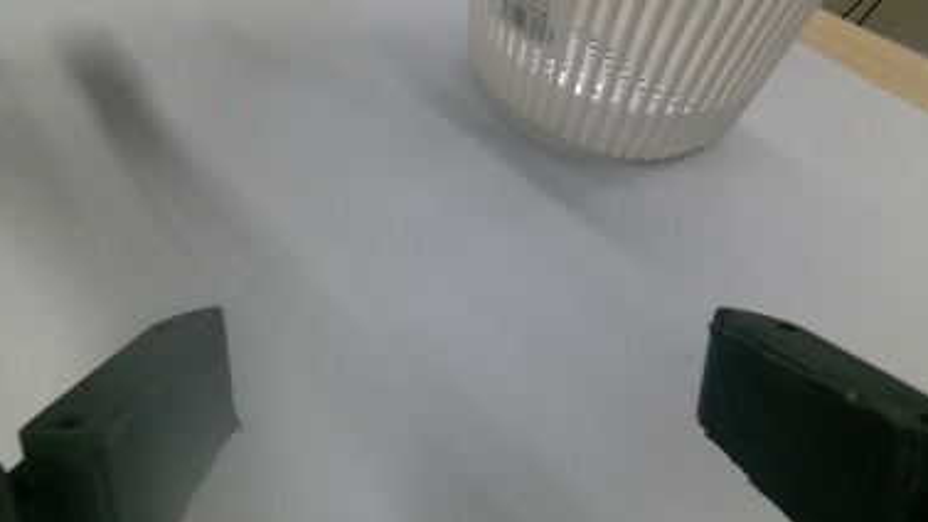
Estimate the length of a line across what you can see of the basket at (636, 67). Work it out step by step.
True size ≈ 12.4 cm
Edges: (483, 80), (766, 80)
Size in pixels = 766 - 483 = 283 px
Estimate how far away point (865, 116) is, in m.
0.28
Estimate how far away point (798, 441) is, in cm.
7.4
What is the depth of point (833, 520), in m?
0.07
